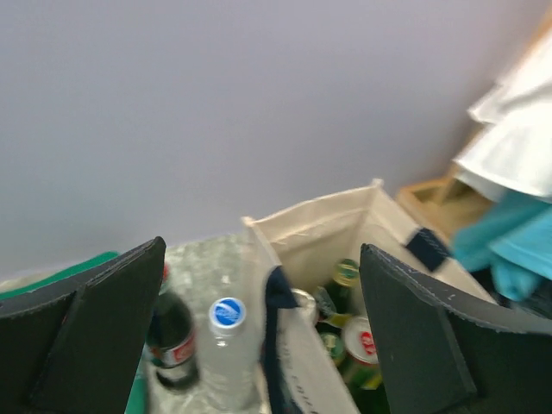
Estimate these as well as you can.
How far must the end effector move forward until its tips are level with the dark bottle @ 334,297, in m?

Roughly 0.086m.

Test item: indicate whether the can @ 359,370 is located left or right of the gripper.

Right for the can @ 359,370.

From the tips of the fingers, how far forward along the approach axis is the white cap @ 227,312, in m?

Roughly 0.034m.

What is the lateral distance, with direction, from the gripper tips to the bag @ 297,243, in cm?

Roughly 2.7cm right.

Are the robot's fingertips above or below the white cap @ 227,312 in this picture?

The robot's fingertips appear above the white cap @ 227,312 in the picture.

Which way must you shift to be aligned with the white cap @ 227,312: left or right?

Confirmed: left.

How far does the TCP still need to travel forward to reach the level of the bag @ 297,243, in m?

Still 0.106m.

